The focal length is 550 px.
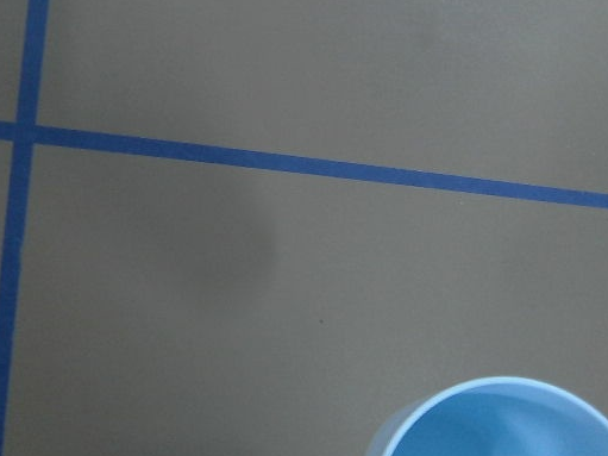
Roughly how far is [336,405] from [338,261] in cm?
9.0

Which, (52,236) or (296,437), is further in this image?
(296,437)

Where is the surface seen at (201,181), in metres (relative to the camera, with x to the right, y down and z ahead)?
(-0.059, -0.027, 0.324)

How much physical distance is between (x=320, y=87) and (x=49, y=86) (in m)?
0.152

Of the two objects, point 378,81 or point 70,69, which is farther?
point 378,81

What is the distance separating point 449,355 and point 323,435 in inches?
3.76

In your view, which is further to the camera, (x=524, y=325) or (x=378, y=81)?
(x=524, y=325)

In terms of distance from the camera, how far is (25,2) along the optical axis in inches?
11.86

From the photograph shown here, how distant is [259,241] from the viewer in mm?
332

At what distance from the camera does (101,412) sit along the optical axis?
0.320 metres

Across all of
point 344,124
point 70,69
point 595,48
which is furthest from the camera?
point 595,48

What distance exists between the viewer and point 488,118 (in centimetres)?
35.5

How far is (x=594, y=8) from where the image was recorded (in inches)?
14.41

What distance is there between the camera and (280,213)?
33.3 centimetres

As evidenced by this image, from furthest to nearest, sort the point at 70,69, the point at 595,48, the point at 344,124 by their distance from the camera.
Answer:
the point at 595,48, the point at 344,124, the point at 70,69

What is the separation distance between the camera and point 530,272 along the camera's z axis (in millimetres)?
367

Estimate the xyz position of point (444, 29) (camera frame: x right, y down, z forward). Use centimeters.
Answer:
(9.0, -12.7, 34.6)

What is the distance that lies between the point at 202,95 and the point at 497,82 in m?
0.190

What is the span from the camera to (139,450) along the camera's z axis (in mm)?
325

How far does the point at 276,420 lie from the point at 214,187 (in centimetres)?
14.6

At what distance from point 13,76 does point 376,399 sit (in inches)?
11.10

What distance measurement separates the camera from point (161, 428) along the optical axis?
0.327 metres

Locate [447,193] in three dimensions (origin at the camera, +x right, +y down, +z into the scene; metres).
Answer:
(0.093, -0.022, 0.353)
